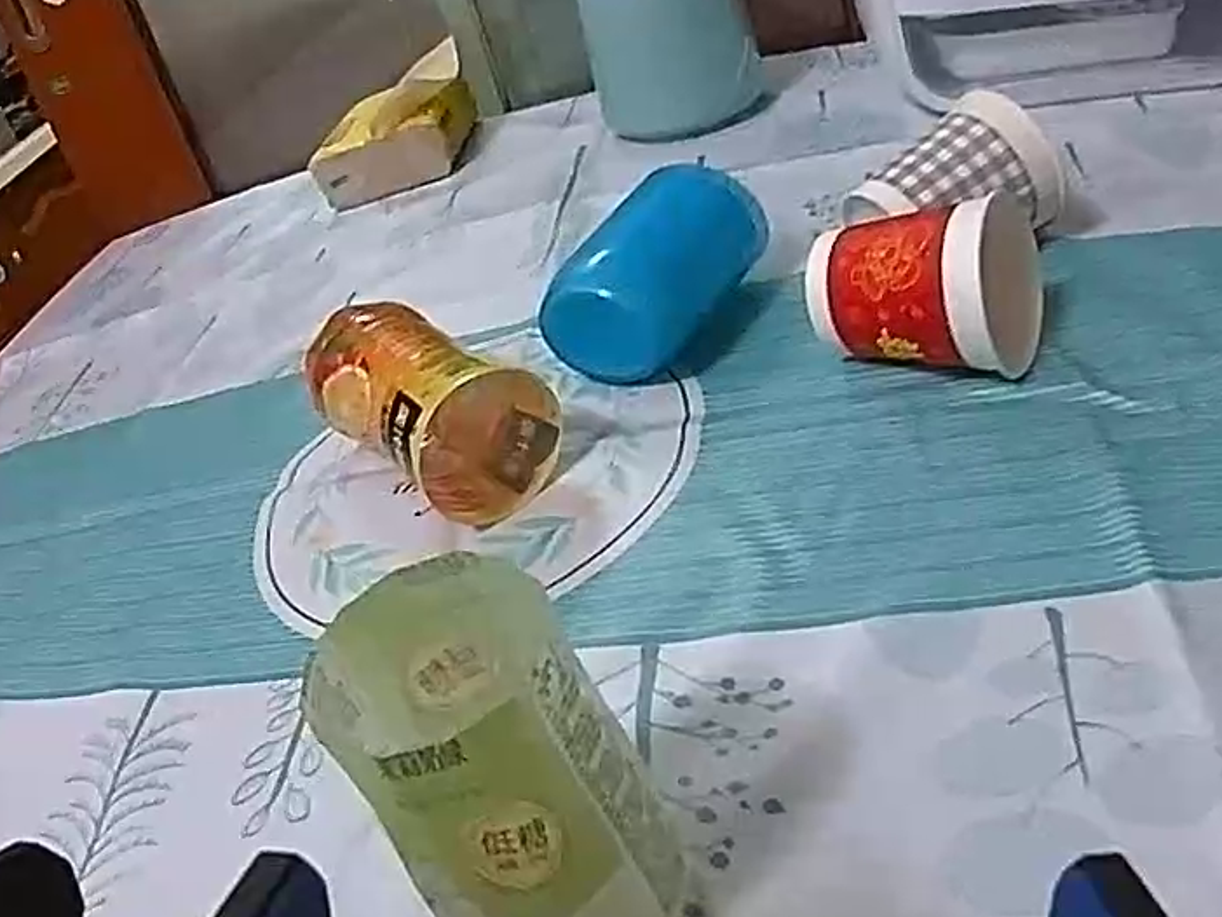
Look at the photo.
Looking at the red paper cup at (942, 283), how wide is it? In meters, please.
0.057 m
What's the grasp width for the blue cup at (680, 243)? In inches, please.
2.5 in
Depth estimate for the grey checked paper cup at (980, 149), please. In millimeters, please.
422 mm
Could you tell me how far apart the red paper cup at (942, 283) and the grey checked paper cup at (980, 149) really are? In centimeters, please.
10.6 cm
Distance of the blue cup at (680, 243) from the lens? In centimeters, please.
43.7 cm
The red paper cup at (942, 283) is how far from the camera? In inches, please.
14.3 in
